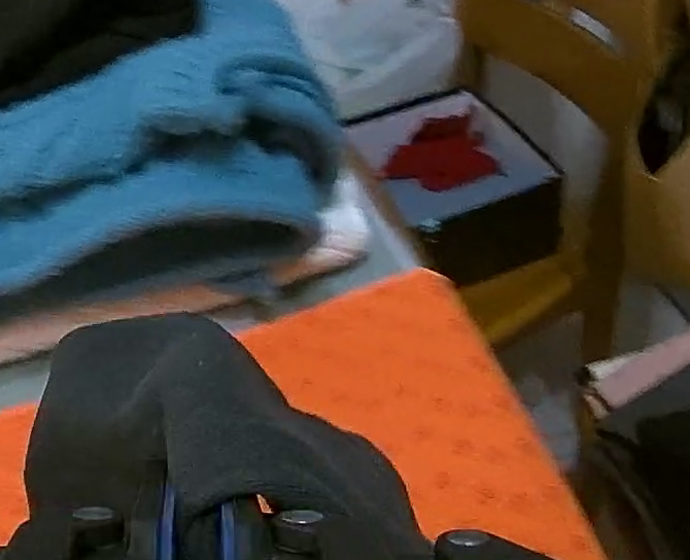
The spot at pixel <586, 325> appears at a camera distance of 1022 millimetres.
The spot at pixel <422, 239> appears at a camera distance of 843 millimetres.
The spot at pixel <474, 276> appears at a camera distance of 909 millimetres.
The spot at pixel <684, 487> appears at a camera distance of 558 millimetres.
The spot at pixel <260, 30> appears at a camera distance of 399 millimetres.
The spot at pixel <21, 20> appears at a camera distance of 378 millimetres.
